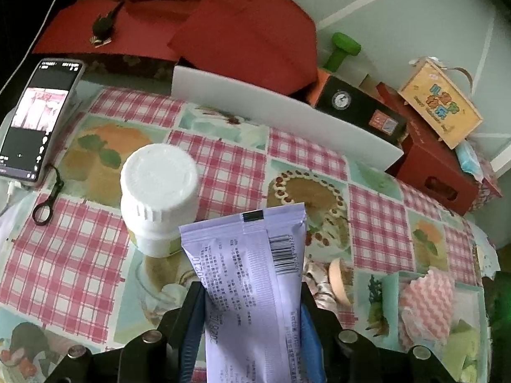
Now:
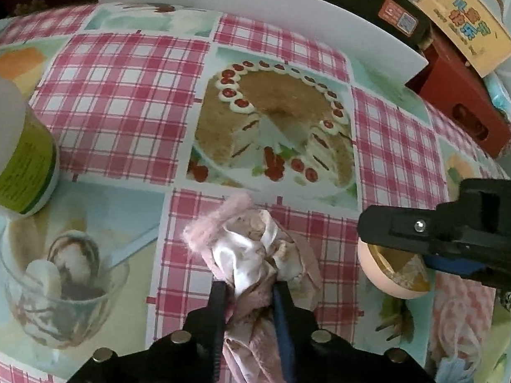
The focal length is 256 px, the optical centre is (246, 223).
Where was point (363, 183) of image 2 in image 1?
[354, 246]
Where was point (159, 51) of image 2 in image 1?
[237, 159]
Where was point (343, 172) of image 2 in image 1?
[343, 240]
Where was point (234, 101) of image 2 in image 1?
[283, 198]
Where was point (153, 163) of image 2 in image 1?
hidden
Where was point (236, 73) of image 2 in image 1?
[283, 179]
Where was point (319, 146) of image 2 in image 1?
[329, 225]
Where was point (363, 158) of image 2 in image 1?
[354, 230]
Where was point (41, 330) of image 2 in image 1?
hidden
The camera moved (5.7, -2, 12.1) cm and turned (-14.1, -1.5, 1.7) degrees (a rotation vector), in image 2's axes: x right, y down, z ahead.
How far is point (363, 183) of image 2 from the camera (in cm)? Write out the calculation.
Match in image 1: (354, 246)
Lens distortion: too large to triangulate
Estimated depth ~ 16.8 cm
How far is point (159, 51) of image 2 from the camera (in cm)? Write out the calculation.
Match in image 1: (237, 159)
Lens distortion: too large to triangulate
Estimated depth ~ 14.7 cm
